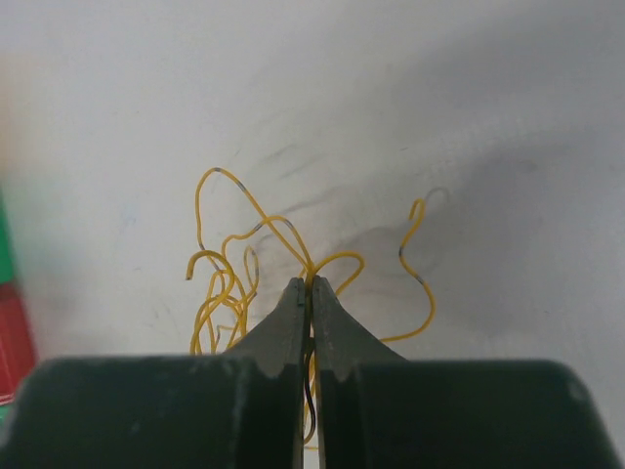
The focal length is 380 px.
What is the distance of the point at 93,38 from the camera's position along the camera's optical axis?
0.237 metres

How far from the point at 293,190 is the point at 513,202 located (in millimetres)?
93

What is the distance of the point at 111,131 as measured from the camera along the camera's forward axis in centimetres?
24.9

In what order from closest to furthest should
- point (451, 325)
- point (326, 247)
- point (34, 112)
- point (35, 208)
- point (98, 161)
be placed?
point (451, 325) < point (326, 247) < point (98, 161) < point (34, 112) < point (35, 208)

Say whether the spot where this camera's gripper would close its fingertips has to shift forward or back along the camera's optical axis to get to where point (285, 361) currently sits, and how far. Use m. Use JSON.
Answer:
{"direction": "back", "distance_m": 0.078}

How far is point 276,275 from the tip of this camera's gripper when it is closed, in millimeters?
51

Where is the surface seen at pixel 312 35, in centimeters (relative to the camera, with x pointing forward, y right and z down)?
(15.5, 0.0, -8.4)

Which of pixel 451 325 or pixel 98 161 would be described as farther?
pixel 98 161

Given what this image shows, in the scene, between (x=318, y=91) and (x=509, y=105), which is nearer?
(x=509, y=105)

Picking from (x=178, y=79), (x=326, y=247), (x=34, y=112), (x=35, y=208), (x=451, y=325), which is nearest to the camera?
(x=451, y=325)

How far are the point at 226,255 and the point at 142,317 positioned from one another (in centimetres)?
11.5

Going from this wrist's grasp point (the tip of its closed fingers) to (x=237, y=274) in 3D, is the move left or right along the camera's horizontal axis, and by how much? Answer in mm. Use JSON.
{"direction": "left", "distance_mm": 41}

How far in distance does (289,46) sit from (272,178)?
0.058 metres

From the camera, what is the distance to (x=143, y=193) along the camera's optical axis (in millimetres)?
245

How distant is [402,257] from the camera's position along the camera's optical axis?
0.157 m

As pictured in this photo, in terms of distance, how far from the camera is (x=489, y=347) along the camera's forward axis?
0.145 meters

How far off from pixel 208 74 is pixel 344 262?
0.381 ft

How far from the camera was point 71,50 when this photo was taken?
0.252 meters

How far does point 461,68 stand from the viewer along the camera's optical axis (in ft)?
0.421

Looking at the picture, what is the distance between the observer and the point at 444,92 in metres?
0.133

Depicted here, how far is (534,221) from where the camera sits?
127 mm

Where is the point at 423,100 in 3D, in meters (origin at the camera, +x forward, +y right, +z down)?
(0.137, 0.040, -0.051)

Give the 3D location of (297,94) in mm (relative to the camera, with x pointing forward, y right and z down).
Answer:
(165, -7, -63)

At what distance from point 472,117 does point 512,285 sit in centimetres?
6.1

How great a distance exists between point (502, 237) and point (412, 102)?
0.059 meters

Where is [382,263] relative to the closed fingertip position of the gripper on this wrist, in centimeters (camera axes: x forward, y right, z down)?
(1.3, 3.1, -0.8)

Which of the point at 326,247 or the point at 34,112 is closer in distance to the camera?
the point at 326,247
